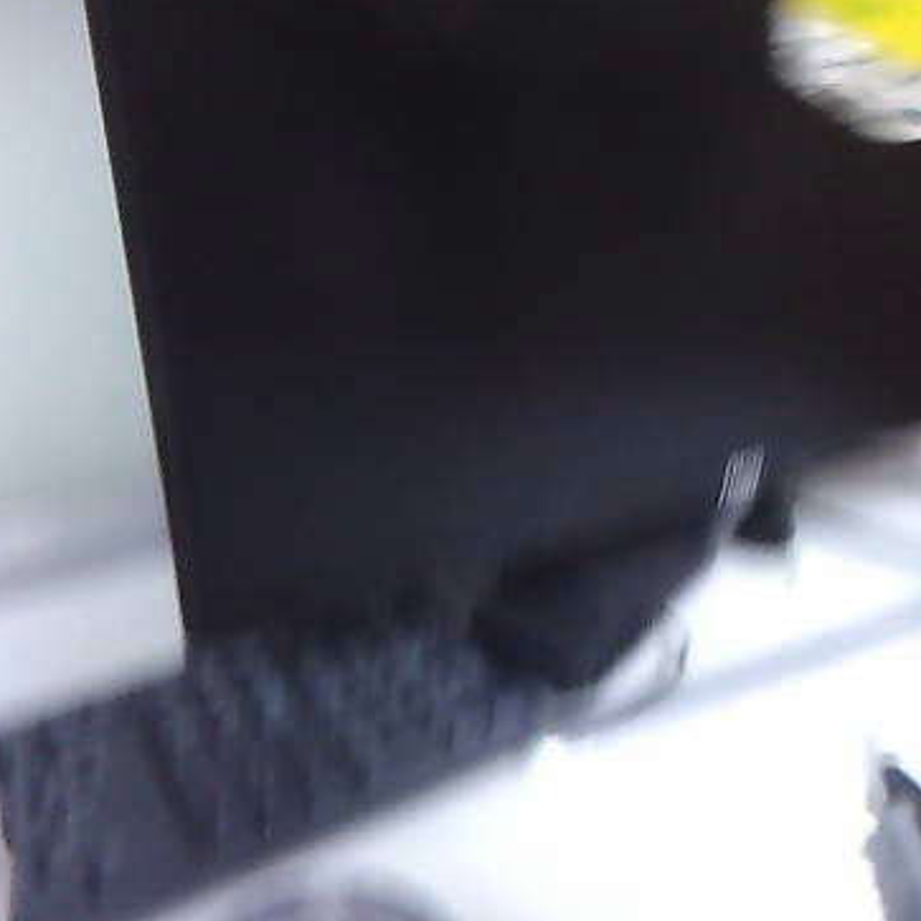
To be level with the black keyboard at 148,792, the gripper must still advance 25.5 centimeters.
To be in line with the black keyboard at 148,792, the fingertips should slide 15.0 centimeters left.
